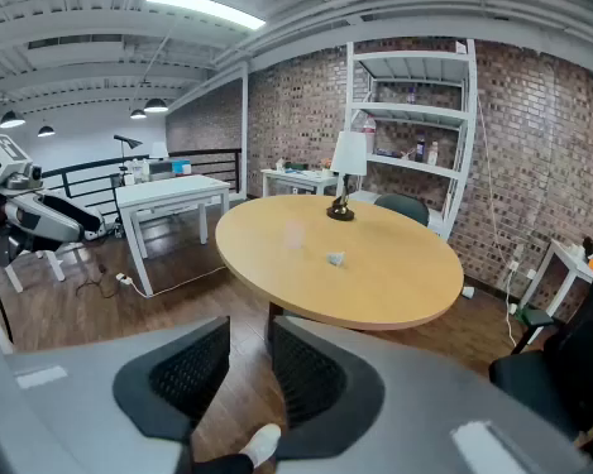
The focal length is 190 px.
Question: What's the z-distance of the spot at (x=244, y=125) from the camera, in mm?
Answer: 3007

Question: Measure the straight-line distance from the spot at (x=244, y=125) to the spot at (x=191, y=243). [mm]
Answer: 2361

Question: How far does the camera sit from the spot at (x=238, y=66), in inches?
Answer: 100.7

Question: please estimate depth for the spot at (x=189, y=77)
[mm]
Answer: 3003

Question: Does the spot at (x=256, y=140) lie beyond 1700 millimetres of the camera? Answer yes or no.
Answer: Yes.

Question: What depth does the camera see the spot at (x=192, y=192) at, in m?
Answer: 1.146

